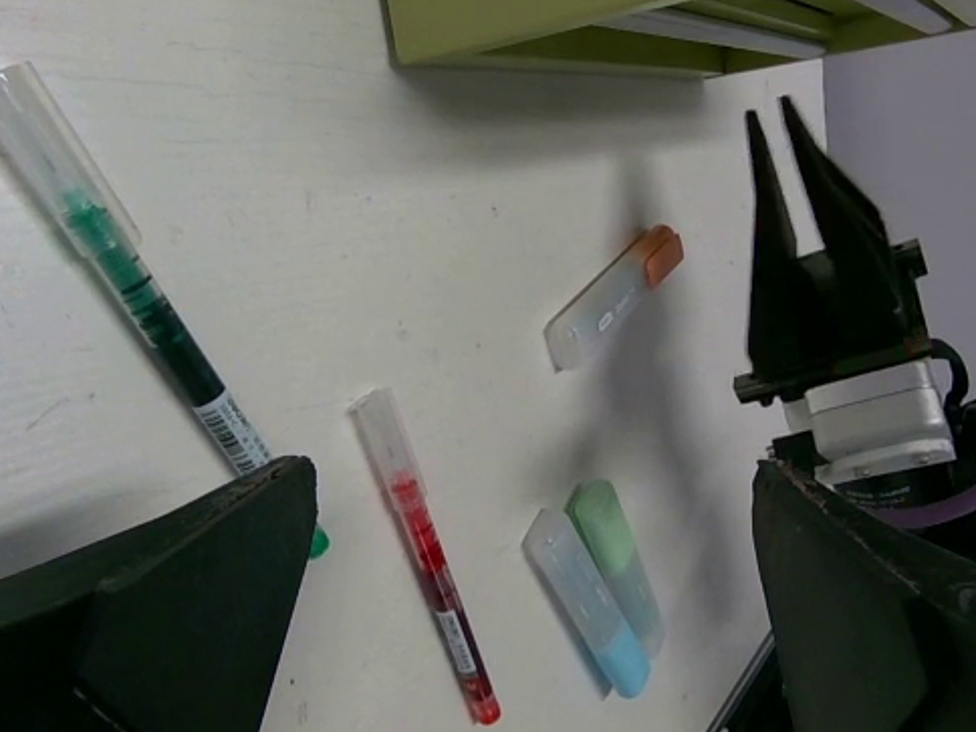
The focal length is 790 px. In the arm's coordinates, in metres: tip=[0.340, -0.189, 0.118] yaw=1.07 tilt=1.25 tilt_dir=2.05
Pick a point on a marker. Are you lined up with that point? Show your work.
Marker: pixel (11, 101)
Where the gripper would land if lowered straight down: (196, 457)
Offset right in the image ≈ -0.049 m
Offset up in the image ≈ 0.075 m
Image right, in the arm's axes = (cos(yaw), sin(yaw)) = (cos(1.07), sin(1.07)) = (0.480, 0.877)
Image up, in the arm's axes = (-sin(yaw), cos(yaw)) = (-0.877, 0.480)
Move = offset right × image right + offset up × image up = -0.049 × (0.480, 0.877) + 0.075 × (-0.877, 0.480) = (-0.089, -0.007) m
New position = tip + move = (0.340, -0.189) + (-0.089, -0.007) = (0.251, -0.196) m
Length of the move = √((-0.089)² + (-0.007)²) = 0.089 m
Lined up (within 0.02 m)? 0.089 ≥ 0.02, so no
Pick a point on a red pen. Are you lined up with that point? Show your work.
Red pen: pixel (378, 418)
Where the gripper would land if lowered straight down: (196, 457)
Offset right in the image ≈ 0.060 m
Offset up in the image ≈ 0.009 m
Image right, in the arm's axes = (cos(yaw), sin(yaw)) = (cos(1.07), sin(1.07)) = (0.480, 0.877)
Image up, in the arm's axes = (-sin(yaw), cos(yaw)) = (-0.877, 0.480)
Move = offset right × image right + offset up × image up = 0.060 × (0.480, 0.877) + 0.009 × (-0.877, 0.480) = (0.021, 0.057) m
New position = tip + move = (0.340, -0.189) + (0.021, 0.057) = (0.361, -0.132) m
Length of the move = √(0.021² + 0.057²) = 0.061 m
Lined up (within 0.02 m)? 0.061 ≥ 0.02, so no
